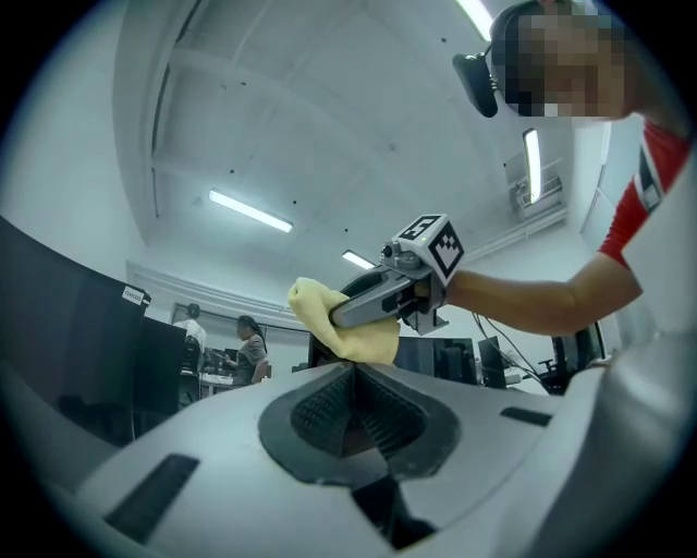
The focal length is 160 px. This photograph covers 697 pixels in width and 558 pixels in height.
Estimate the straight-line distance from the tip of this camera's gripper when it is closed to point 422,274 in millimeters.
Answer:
120

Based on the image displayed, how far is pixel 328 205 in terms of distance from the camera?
263.5cm

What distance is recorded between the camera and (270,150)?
1.767 m

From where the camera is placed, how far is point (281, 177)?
2.127m

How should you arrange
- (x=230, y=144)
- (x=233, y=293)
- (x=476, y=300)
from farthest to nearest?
1. (x=233, y=293)
2. (x=230, y=144)
3. (x=476, y=300)

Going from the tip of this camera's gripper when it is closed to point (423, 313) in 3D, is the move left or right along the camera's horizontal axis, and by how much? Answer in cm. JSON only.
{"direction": "right", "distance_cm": 9.1}

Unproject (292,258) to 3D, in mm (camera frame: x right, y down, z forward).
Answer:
(-1322, -457, 3610)

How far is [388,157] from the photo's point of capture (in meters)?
1.922

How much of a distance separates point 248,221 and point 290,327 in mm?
2305

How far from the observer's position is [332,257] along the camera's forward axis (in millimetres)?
3733

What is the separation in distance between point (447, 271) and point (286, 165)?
261.6cm

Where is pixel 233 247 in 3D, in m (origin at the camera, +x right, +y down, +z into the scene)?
(-2.375, -0.630, 2.905)

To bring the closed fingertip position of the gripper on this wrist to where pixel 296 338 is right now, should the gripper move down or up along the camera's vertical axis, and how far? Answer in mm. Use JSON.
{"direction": "down", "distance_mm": 1295}

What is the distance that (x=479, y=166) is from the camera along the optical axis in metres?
1.850

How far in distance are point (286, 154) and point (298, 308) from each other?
2.549 metres

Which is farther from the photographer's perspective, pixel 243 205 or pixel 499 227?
pixel 499 227

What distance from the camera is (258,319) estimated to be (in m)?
3.000

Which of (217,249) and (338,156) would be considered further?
(217,249)

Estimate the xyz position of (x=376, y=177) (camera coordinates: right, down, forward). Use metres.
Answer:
(0.383, -1.513, 2.198)

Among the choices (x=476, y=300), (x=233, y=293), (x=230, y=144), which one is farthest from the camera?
(x=233, y=293)

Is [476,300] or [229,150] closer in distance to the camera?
[476,300]

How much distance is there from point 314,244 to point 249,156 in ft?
6.482

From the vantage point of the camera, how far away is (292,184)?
2.254 m

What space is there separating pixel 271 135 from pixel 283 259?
2.451m

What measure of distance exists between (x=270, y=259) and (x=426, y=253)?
3709 mm

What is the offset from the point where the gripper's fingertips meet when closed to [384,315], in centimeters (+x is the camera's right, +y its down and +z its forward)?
(3.1, -1.2, 7.3)

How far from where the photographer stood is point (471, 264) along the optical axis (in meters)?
3.019
